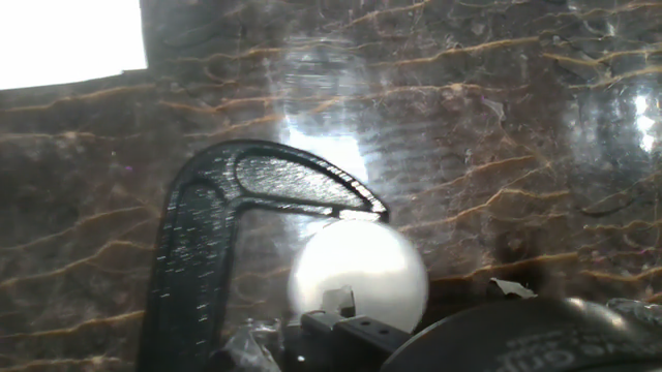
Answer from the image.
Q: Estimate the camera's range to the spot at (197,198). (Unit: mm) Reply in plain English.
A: I'd say 294 mm.
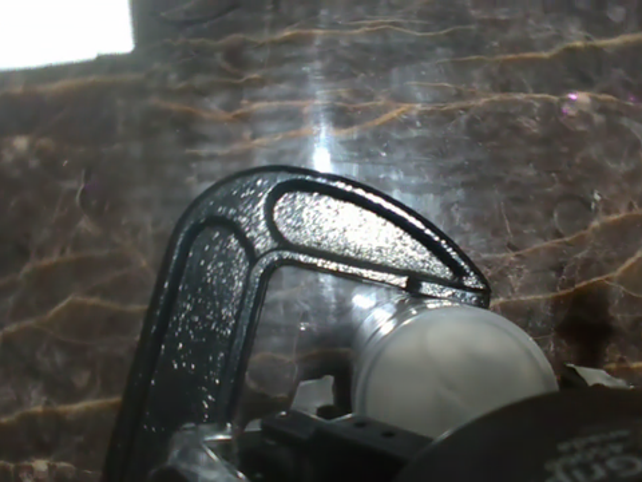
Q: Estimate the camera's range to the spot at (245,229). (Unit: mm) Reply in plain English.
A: I'd say 261 mm.
